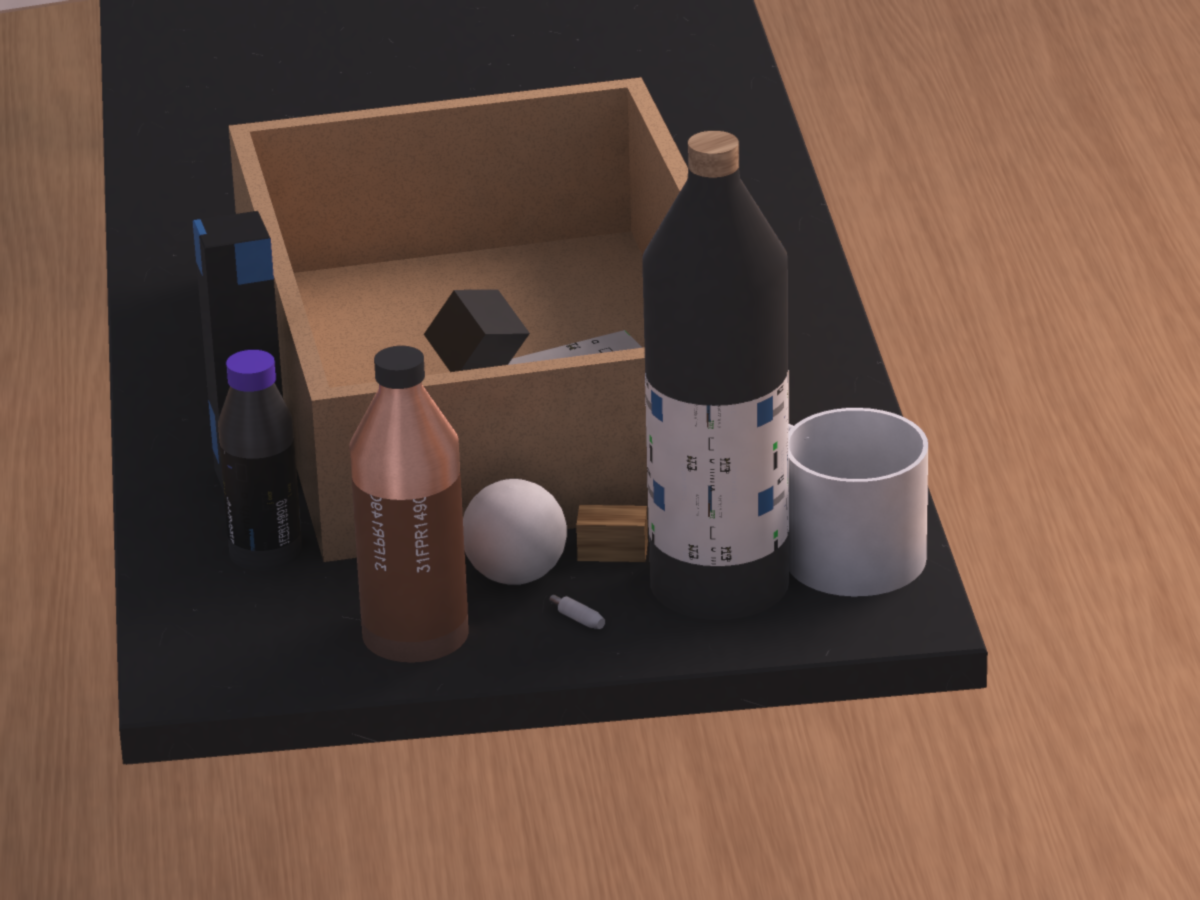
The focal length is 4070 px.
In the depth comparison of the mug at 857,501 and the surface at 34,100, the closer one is the mug at 857,501.
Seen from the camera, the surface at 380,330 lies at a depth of 2.87 m.
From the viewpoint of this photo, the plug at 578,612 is 2.54 m away.
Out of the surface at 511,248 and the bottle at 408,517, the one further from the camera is the surface at 511,248.
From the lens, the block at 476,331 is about 2.71 m away.
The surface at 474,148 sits 2.92 m from the camera.
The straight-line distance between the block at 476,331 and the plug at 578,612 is 0.26 m.
